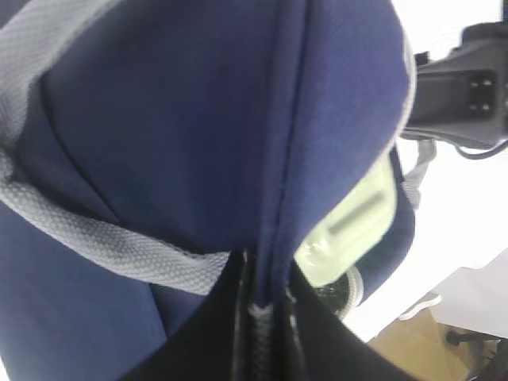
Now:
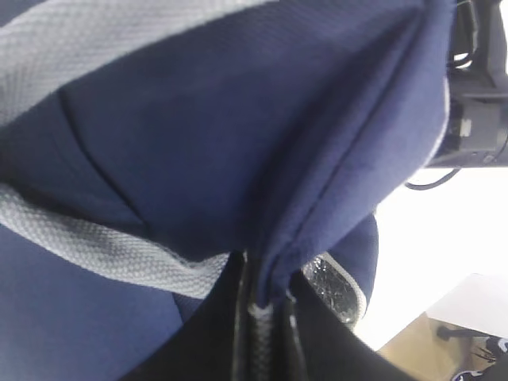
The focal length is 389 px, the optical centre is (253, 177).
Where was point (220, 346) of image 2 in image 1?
on the gripper
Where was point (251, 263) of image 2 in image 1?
on the gripper
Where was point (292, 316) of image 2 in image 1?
on the gripper
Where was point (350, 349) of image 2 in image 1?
on the gripper
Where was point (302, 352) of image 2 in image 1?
on the gripper
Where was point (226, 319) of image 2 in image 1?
on the gripper
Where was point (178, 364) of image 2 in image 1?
on the gripper
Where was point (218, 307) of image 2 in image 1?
on the gripper
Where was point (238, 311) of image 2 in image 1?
on the gripper
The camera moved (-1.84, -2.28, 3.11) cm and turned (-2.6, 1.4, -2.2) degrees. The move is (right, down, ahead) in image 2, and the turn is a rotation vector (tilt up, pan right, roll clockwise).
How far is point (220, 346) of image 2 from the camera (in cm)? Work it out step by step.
Match in image 1: it moves with the camera, so can't triangulate
Depth by eye ~ 7.0 cm
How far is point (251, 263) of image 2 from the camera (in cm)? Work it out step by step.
Match in image 1: it moves with the camera, so can't triangulate
Depth by eye ~ 10.4 cm
